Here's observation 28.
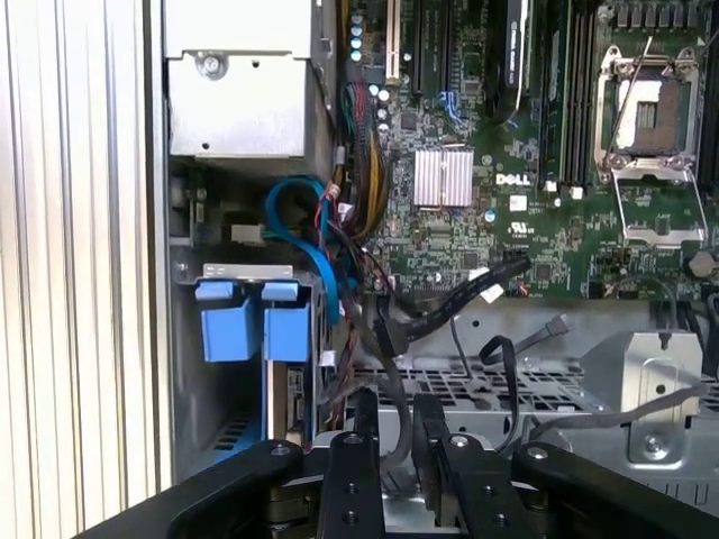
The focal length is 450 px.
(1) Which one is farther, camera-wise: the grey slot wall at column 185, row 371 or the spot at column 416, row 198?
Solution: the spot at column 416, row 198
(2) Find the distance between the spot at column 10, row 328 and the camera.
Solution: about 38.3 cm
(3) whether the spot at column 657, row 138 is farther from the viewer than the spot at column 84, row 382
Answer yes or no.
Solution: no
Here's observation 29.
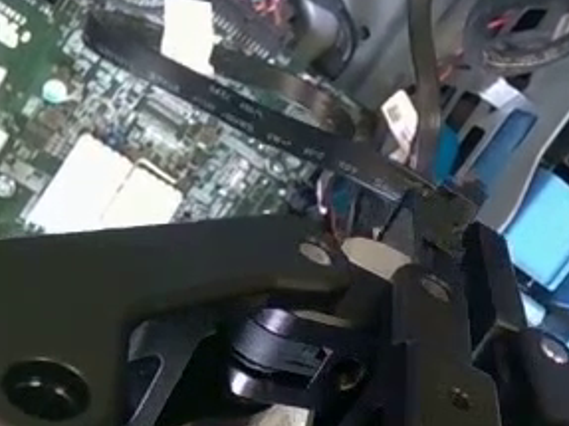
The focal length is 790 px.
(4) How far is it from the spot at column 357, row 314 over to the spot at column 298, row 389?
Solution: about 1.4 cm
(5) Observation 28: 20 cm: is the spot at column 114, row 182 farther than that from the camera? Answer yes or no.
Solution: yes
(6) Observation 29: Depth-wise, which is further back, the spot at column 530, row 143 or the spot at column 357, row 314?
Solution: the spot at column 530, row 143
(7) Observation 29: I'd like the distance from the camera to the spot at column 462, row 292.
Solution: about 12.6 cm
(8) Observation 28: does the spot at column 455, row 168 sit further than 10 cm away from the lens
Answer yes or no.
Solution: yes
